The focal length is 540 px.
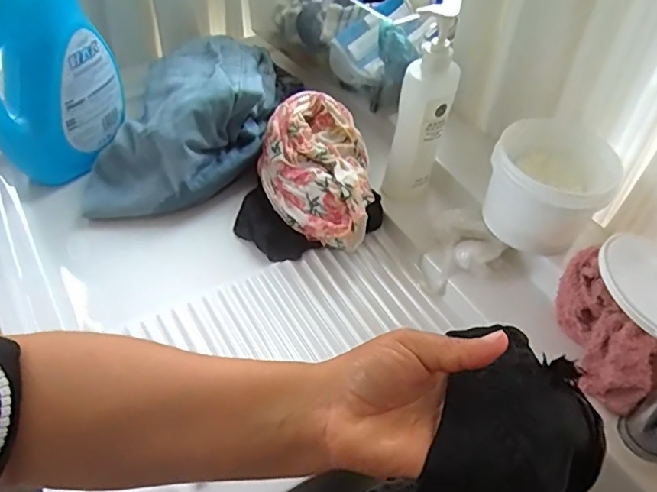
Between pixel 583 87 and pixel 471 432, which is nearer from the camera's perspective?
pixel 471 432

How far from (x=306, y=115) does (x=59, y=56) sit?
288 mm

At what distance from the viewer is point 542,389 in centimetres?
31.2

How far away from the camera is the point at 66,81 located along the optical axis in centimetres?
62.9

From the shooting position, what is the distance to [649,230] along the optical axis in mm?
572

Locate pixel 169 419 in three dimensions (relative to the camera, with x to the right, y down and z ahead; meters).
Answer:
(-0.090, 0.098, 0.302)

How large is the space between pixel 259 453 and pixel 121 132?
497 mm

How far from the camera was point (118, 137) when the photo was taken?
0.662 m

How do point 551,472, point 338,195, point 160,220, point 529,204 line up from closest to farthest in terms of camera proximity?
point 551,472 < point 529,204 < point 338,195 < point 160,220

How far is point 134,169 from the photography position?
2.104 ft

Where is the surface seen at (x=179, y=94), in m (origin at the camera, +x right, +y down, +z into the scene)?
(-0.185, -0.187, 0.662)

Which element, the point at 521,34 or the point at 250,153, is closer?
the point at 521,34

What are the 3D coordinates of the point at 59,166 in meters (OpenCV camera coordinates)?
(-0.350, -0.104, 0.698)

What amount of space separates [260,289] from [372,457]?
343 millimetres

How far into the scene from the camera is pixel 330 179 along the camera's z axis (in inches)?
23.34

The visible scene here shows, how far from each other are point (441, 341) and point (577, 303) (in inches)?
12.10

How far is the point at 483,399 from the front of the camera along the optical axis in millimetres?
302

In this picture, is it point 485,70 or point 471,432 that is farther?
point 485,70

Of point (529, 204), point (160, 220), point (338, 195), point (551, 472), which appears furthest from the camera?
point (160, 220)

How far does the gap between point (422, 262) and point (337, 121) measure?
19.8 cm

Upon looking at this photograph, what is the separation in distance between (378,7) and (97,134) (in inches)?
16.67

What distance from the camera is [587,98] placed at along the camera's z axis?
572 millimetres

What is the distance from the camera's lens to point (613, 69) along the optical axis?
530 mm
